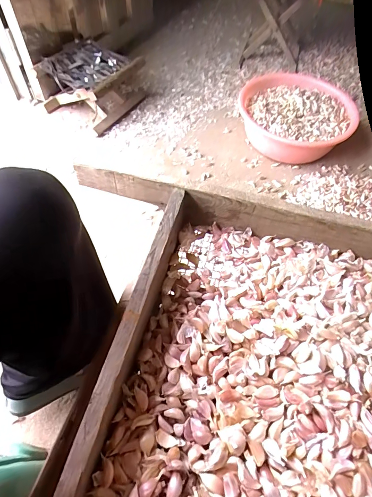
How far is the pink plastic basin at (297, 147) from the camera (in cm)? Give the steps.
Edge pixels: (240, 114), (359, 114)
Physical size: about 39.8 cm
Apparent size = 359 - 240 = 119 px
Focal length: about 320 px
Distance = focal length * physical size / apparent size = 320 * 39.8 / 119 = 107.0 cm
